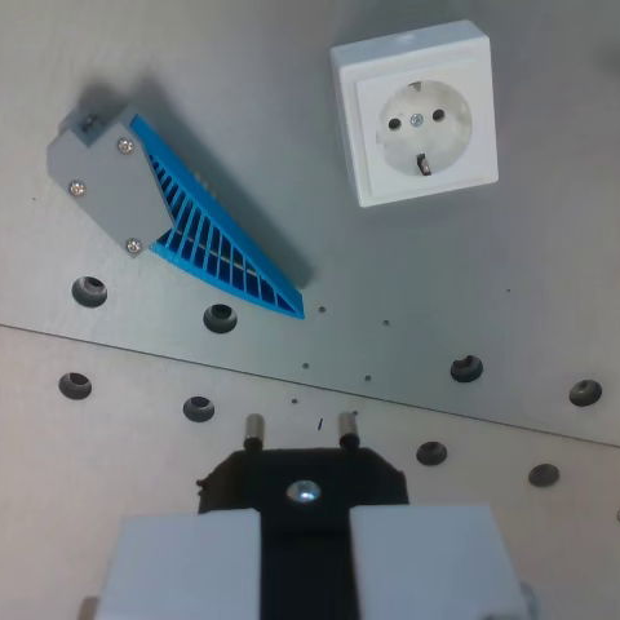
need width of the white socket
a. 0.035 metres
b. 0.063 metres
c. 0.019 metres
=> b
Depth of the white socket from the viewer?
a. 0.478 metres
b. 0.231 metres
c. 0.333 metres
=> c
